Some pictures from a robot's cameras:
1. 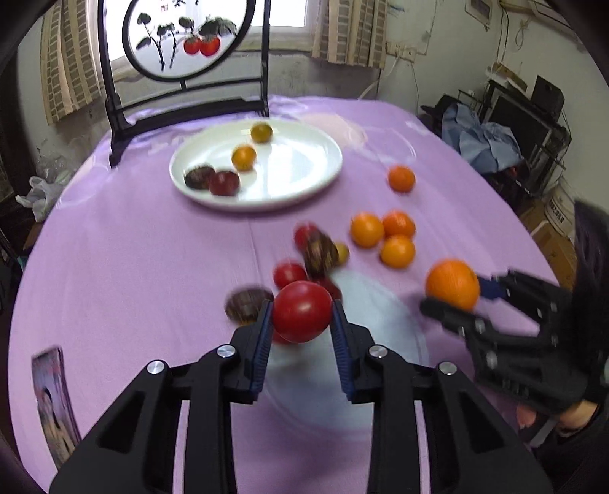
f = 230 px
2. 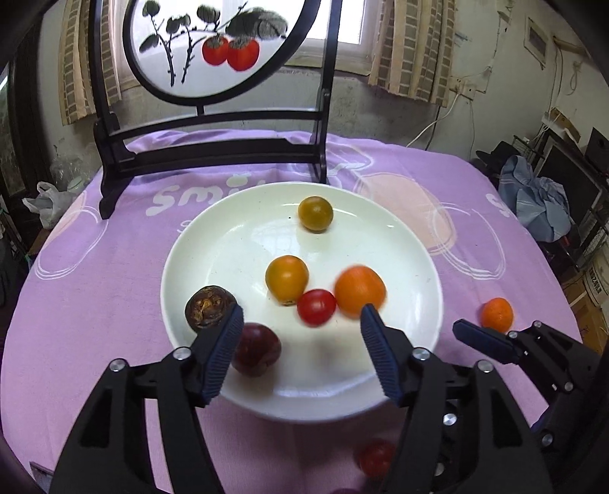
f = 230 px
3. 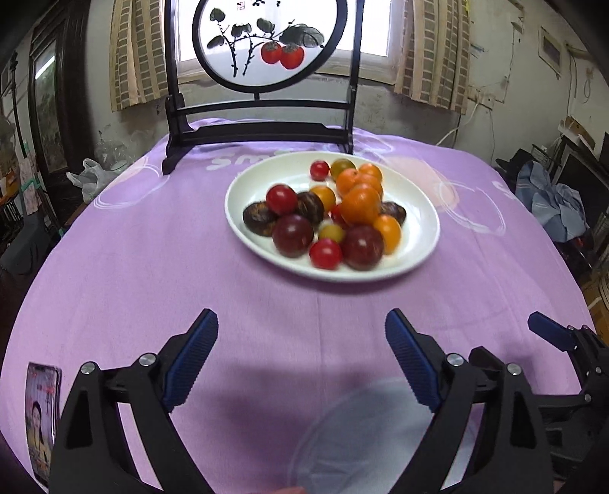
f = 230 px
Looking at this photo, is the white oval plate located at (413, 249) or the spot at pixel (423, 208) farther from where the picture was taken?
spot at pixel (423, 208)
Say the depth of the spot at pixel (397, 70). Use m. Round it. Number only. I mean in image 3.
0.67
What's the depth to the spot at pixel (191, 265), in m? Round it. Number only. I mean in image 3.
0.22
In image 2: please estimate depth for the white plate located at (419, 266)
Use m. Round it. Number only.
0.22
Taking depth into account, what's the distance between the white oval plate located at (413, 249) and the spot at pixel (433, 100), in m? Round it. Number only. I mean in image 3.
0.80
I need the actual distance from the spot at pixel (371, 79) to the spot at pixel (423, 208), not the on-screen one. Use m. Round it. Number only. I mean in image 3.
0.85
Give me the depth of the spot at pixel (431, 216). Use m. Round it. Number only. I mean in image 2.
0.30
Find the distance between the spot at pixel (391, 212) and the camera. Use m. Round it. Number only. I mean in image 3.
0.25
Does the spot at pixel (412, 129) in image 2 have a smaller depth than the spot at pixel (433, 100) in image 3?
no
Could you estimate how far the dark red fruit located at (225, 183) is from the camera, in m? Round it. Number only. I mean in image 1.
0.26
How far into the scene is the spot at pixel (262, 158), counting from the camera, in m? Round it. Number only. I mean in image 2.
0.32
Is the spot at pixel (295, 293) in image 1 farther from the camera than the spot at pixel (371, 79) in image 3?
no
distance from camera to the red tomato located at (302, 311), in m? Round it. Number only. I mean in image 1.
0.10
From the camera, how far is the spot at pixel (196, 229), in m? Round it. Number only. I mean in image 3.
0.26
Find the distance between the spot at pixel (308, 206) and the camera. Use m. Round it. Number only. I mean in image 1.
0.29
